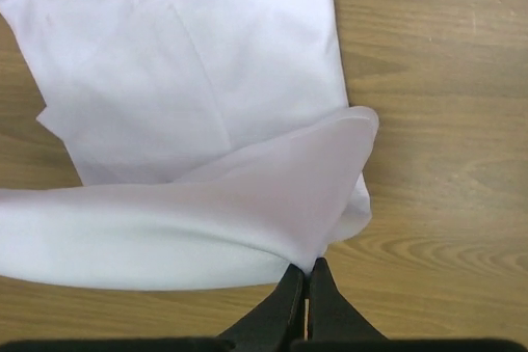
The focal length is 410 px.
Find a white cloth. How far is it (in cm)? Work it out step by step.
Position in the image: (190, 78)
Endpoints: (45, 125), (376, 125)
Apparent size = 376 - 45 = 331 px
Real size: about 25.1 cm
Distance = focal length * real size / apparent size = 410 * 25.1 / 331 = 31.1 cm
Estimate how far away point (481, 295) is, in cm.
34.0
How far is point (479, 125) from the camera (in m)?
0.287
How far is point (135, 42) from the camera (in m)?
0.280
